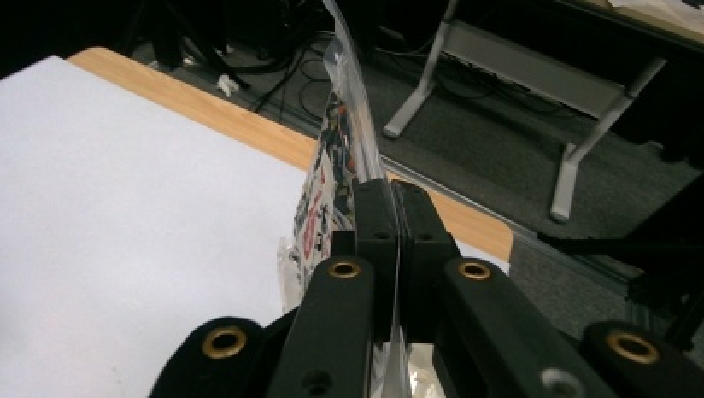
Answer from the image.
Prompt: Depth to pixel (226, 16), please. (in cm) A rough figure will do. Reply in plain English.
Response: The range from the camera to pixel (226, 16) is 162cm.

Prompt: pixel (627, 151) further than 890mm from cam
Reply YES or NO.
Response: YES

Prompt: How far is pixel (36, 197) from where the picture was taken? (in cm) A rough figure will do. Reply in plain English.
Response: Relative to the camera, pixel (36, 197) sits at a depth of 45cm.

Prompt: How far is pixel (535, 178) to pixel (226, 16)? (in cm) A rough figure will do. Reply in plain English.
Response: Straight-line distance, pixel (535, 178) to pixel (226, 16): 151cm.

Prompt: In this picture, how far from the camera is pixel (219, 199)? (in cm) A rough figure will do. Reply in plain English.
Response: Pixel (219, 199) has a depth from the camera of 48cm.

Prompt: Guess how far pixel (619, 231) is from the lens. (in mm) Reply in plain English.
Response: The camera sees pixel (619, 231) at a depth of 1443mm.

